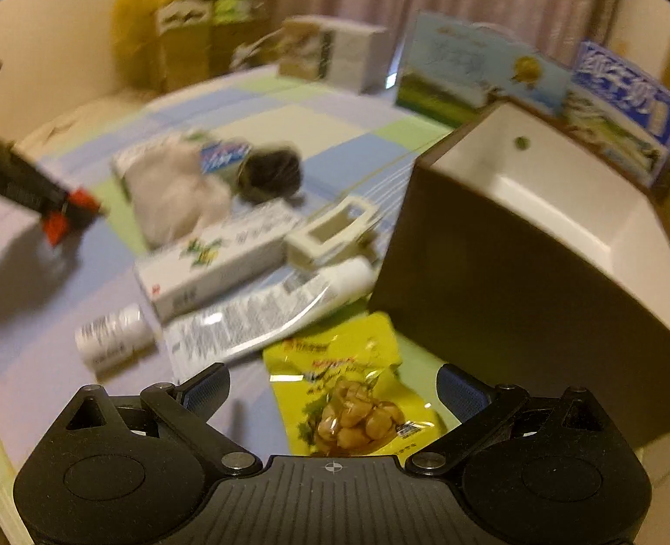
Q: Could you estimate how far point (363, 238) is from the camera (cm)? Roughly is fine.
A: 24 cm.
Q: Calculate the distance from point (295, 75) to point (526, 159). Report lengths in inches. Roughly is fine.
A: 18 in.
